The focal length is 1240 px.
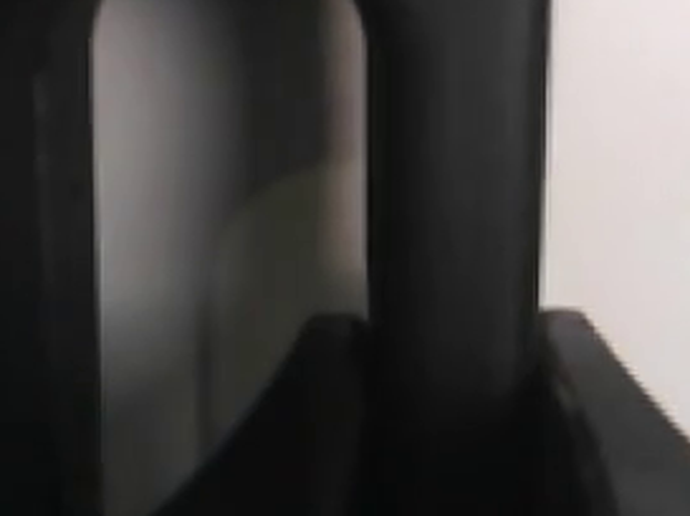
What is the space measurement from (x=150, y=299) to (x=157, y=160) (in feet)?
0.05

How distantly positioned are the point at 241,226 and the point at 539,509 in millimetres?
48

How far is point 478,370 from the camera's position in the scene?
4.10 inches

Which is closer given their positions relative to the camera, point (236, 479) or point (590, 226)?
point (236, 479)

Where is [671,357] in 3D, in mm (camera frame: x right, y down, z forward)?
(37, 11, 141)

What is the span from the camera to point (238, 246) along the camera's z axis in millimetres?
133

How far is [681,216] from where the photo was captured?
13.6 cm

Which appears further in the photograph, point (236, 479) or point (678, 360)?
point (678, 360)

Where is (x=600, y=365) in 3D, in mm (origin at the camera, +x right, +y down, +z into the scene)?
(21, 9, 104)

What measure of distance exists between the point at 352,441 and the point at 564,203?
51 mm

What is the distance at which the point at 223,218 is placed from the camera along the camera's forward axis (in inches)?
5.21

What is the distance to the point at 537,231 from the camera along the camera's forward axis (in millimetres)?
104

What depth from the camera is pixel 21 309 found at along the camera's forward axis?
0.317ft

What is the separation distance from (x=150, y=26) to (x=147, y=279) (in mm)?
27

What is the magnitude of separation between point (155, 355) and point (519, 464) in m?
0.05

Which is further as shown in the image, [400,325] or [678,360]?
[678,360]

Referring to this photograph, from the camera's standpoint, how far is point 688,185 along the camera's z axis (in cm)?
13.5

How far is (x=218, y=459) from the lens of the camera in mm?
91

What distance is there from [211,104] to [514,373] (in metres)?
0.04

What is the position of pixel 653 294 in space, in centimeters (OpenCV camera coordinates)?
(3.5, 0.4, 13.9)

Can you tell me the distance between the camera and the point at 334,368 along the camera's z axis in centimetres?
10.4
